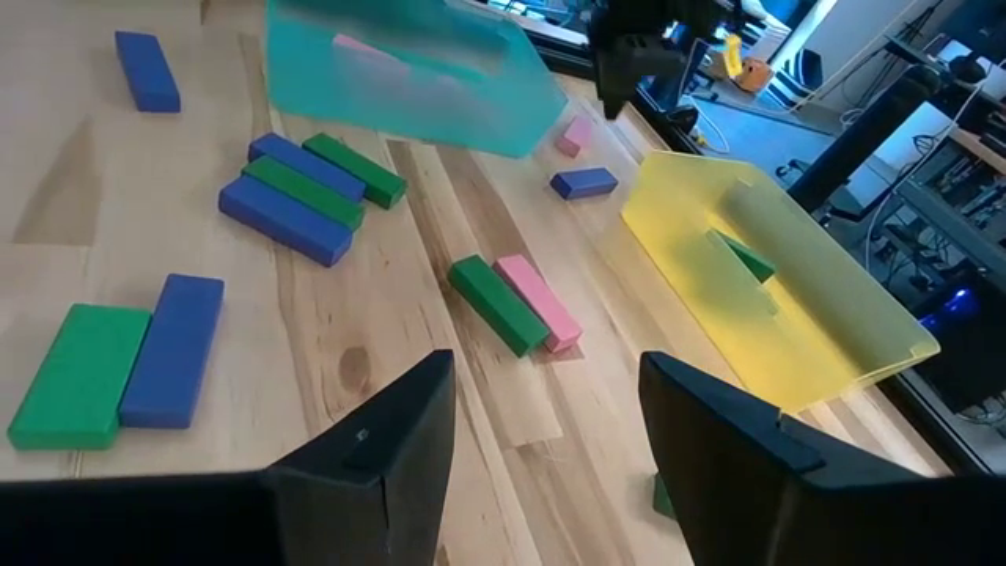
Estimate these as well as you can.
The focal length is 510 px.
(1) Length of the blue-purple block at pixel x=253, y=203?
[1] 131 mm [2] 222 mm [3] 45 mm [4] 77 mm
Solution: 4
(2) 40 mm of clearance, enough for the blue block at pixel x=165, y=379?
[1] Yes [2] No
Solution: 1
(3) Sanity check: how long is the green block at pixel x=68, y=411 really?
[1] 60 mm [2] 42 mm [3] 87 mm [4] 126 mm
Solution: 1
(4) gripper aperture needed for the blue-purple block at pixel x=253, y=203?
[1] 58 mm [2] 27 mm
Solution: 2
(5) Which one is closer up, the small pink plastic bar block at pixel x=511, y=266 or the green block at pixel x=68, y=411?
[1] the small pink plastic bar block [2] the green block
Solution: 2
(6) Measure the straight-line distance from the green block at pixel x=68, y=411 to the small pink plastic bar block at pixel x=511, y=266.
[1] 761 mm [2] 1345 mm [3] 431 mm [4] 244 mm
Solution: 4
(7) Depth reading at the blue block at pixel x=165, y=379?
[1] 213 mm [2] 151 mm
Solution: 1
